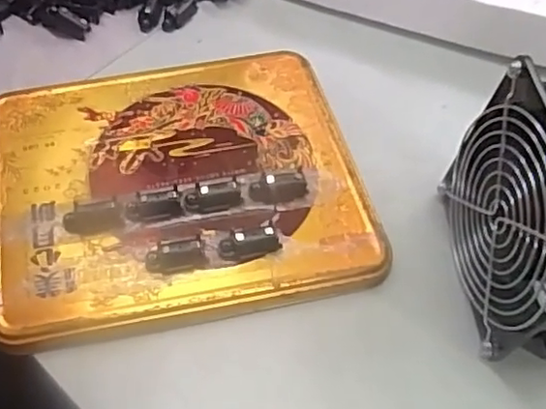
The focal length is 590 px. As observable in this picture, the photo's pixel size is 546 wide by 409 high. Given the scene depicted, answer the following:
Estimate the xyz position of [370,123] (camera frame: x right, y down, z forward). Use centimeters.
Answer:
(6.6, -5.8, 44.0)

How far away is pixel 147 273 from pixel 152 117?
0.12m

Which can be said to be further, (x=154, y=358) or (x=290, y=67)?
(x=290, y=67)

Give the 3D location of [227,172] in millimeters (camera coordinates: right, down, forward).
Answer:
(-31, -21, 383)

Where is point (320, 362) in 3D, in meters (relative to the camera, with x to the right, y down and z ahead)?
(0.024, 0.087, 0.336)

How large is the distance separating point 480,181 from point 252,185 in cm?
12.9

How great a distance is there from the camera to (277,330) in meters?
0.34

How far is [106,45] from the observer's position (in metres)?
0.47

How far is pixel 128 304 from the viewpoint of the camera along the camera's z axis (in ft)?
1.08

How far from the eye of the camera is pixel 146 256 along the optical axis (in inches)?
13.42

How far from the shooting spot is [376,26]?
493mm

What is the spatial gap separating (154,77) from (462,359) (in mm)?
273

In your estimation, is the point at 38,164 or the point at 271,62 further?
the point at 271,62

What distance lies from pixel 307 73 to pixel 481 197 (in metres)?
0.16

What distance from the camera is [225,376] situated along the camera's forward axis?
324 millimetres

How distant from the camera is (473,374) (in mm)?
341

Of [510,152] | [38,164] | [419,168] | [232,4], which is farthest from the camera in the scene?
[232,4]

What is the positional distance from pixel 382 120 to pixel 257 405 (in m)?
0.23

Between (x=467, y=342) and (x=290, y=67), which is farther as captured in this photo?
(x=290, y=67)

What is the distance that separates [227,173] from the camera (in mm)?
383

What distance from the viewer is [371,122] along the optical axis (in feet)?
1.45

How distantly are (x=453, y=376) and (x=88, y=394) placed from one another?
19.7 cm

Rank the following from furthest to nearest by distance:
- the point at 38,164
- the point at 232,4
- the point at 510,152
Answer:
the point at 232,4 > the point at 38,164 > the point at 510,152
